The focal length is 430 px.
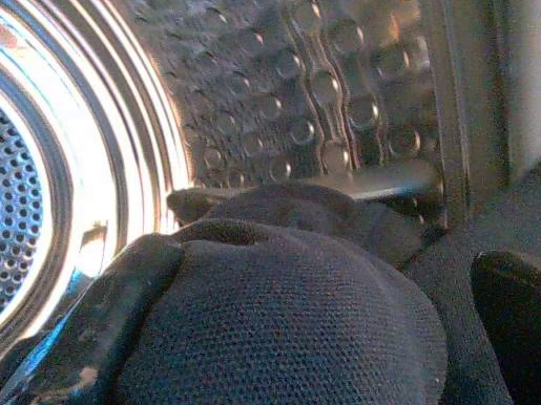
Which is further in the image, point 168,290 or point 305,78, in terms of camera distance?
point 305,78

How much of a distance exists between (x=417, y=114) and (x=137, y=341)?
25.4 centimetres

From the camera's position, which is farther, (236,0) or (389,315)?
(236,0)

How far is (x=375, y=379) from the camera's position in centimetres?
6.4

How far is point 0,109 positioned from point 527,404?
20.13 inches

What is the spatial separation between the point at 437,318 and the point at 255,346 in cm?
5.0

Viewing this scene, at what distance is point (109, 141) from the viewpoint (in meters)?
0.487

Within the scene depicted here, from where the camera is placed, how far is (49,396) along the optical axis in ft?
0.183

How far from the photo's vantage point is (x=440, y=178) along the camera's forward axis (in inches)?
10.31

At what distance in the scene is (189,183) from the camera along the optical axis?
0.506m

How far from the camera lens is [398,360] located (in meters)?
0.069

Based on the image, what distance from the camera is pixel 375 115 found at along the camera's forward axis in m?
0.309

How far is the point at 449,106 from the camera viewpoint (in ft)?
0.787

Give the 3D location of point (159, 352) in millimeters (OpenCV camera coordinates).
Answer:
(-16, 22, 62)

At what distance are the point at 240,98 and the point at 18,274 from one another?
0.301 metres

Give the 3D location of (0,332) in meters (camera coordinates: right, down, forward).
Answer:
(-0.276, 0.133, 0.444)

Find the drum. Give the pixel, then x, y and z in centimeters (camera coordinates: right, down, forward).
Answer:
[296,62], at (2.2, -11.6, 35.7)

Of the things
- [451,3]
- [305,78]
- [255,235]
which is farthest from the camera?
[305,78]
